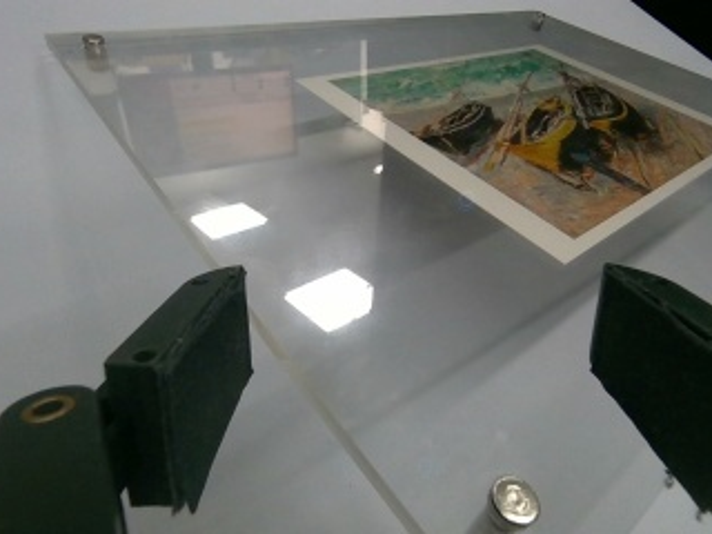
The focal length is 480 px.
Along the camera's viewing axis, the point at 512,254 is 8.1 in out.
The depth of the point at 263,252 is 6.8 in.
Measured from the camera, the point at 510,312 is 7.3 in away.
